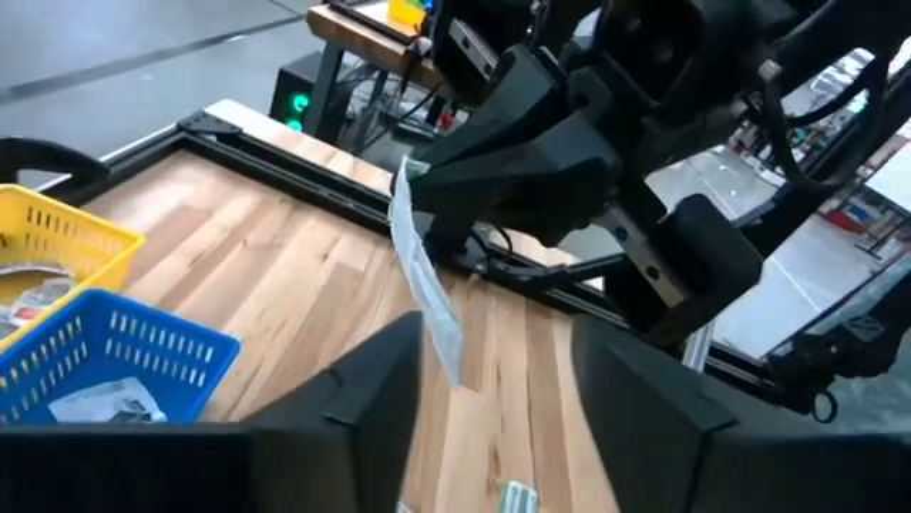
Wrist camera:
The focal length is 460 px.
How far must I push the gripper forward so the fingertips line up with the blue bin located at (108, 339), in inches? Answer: Roughly 8 inches ahead of the tips.
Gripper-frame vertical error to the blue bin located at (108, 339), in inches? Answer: It's 5 inches down in the gripper's frame.
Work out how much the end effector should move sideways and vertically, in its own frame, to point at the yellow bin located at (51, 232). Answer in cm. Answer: Go 35 centimetres left and 5 centimetres down.
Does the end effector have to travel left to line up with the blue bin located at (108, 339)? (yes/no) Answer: Yes
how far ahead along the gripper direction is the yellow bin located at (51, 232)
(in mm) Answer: Something like 263 millimetres.
